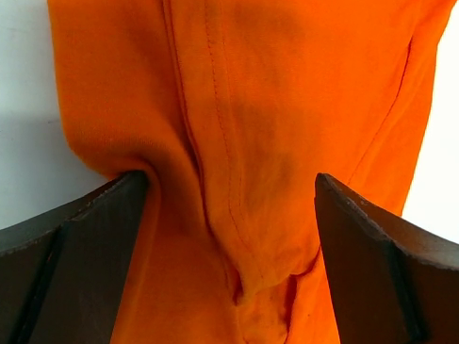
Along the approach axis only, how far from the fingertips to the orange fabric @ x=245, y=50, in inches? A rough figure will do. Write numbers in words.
Two inches

